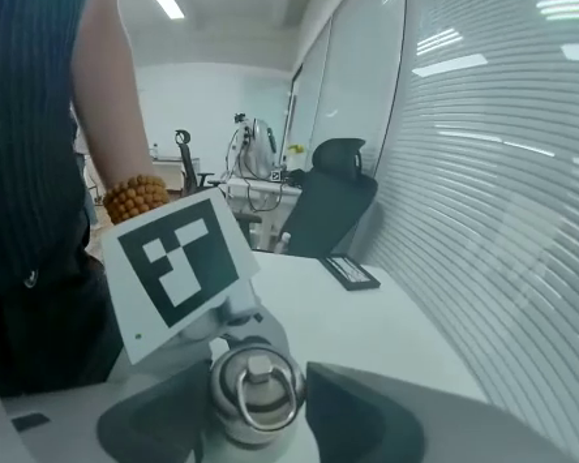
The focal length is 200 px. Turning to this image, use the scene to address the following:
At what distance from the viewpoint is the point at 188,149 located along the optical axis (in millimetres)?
2084

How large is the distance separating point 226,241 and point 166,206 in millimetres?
38

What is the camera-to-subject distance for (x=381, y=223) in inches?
29.67

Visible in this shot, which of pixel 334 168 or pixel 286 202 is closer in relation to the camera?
pixel 334 168

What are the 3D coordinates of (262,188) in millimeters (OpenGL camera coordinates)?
(-165, 275, -1246)

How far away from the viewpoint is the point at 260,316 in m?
0.152

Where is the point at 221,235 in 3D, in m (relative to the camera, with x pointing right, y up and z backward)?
(-0.038, -0.002, -0.106)

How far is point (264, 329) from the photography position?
0.491 feet

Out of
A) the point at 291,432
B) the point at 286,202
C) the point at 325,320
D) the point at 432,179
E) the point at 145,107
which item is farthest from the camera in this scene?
the point at 145,107

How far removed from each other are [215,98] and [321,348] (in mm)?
4236

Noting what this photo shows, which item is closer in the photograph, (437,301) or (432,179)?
(437,301)

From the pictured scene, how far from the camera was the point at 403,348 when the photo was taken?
30.4 cm

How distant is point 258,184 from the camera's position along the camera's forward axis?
51.23 inches

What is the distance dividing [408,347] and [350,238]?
633mm

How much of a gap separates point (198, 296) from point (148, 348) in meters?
0.037

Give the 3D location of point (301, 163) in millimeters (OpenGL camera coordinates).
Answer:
(121, 625, -1827)

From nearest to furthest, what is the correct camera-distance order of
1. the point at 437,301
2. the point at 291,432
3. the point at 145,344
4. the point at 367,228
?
the point at 145,344
the point at 291,432
the point at 437,301
the point at 367,228

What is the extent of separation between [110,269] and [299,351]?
277 millimetres

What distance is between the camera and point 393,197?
27.78 inches

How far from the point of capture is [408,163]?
637 millimetres

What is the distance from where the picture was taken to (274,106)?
347.2 cm

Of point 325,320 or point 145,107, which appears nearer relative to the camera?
point 325,320

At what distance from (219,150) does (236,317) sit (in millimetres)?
4060
